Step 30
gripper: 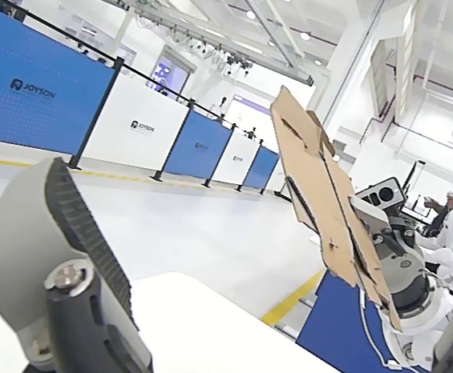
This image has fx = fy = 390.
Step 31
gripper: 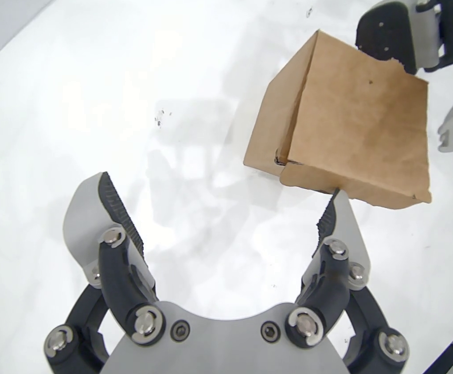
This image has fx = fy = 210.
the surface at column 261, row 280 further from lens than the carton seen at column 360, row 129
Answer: Yes.
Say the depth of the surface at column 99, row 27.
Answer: 17 cm.
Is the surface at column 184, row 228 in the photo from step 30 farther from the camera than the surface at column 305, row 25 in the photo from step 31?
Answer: Yes.
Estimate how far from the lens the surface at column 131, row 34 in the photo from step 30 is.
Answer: 612 cm.
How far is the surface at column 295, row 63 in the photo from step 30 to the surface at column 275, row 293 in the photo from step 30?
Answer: 454 cm.
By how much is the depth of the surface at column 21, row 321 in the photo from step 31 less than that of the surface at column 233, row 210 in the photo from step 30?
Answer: 494 cm.
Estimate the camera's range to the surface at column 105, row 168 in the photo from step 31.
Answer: 18 cm.
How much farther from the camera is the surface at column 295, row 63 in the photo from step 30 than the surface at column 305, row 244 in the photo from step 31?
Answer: 620 cm.
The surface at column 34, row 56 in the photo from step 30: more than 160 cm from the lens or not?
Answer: Yes.
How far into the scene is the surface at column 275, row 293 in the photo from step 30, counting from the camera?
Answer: 306 cm.
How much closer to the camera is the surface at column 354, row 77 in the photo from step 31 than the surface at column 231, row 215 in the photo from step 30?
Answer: 472 cm.
